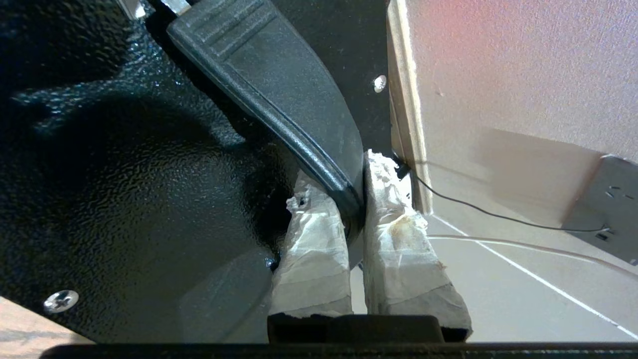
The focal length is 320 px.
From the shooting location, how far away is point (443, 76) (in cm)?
42.9

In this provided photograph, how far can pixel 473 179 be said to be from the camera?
566 mm

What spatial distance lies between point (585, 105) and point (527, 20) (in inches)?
4.43

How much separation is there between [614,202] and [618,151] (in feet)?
0.303

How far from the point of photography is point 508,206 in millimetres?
555

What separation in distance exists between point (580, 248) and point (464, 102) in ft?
1.055

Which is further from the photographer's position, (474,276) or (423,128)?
(474,276)

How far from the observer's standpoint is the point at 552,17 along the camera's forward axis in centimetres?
29.0

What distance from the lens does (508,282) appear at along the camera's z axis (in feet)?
2.254

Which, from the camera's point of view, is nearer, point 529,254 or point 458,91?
point 458,91

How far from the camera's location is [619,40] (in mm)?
271

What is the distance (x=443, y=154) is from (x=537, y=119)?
189 mm

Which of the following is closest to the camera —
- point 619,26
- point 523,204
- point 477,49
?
point 619,26

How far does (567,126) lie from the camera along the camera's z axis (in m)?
0.363

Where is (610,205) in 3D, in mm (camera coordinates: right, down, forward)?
(377, 34, 406)

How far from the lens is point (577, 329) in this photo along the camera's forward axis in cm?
60.2

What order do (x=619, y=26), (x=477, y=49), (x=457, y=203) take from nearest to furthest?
(x=619, y=26) < (x=477, y=49) < (x=457, y=203)

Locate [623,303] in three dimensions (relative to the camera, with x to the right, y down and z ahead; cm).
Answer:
(53.1, 21.7, 54.8)

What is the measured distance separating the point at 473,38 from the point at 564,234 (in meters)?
0.367

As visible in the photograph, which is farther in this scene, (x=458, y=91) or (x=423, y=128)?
(x=423, y=128)

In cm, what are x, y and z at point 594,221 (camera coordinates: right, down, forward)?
(39.2, 6.0, 44.6)

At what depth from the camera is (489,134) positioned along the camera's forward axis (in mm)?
454

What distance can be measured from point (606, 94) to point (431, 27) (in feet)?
0.630
